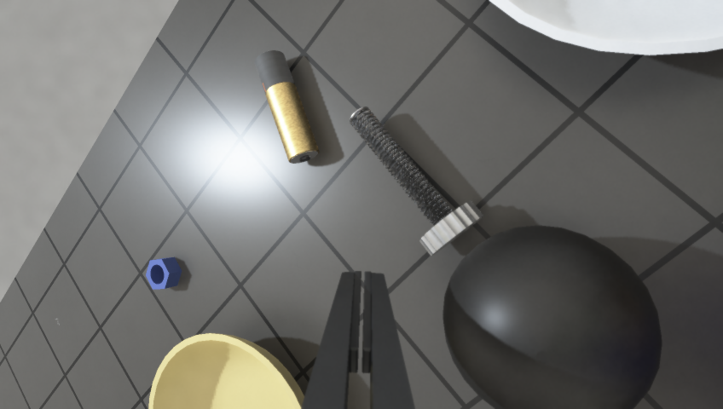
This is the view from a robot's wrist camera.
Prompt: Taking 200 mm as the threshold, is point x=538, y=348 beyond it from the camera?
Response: No.

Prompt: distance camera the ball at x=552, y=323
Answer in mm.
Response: That's 88 mm.

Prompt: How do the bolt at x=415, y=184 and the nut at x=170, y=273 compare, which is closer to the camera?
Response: It's the bolt.

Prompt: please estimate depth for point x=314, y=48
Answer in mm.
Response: It's roughly 176 mm from the lens.

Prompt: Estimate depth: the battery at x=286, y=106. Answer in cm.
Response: Somewhere near 16.7 cm.

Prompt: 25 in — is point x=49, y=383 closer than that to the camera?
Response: Yes.

